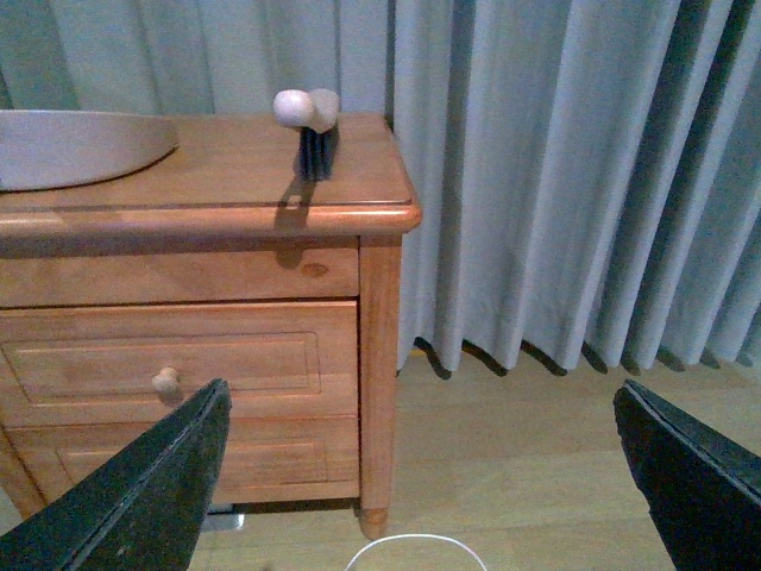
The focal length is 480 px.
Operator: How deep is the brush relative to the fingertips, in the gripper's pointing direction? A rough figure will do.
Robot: approx. 38 centimeters
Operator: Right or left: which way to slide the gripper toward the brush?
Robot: left
